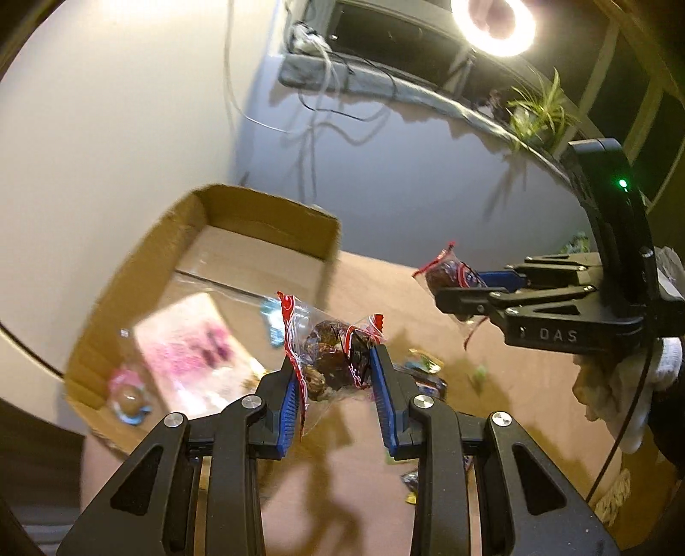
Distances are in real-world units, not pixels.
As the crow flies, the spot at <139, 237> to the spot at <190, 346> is 15.3 centimeters.
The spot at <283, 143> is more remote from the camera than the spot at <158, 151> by 35.6 centimeters.
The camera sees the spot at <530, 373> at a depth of 27.4 centimeters.
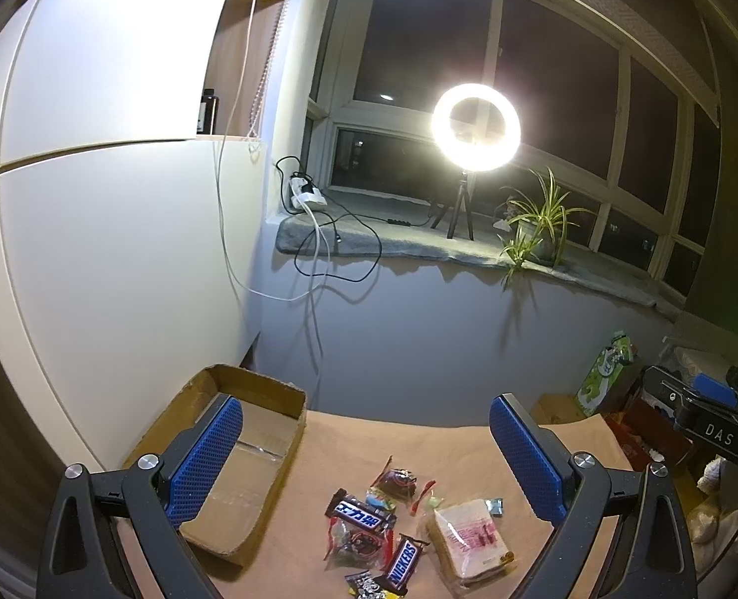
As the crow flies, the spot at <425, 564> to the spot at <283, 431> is 25.6 centimeters.
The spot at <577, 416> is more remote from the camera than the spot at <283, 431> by 43.6 centimeters.
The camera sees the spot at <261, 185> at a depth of 63.2 centimeters.
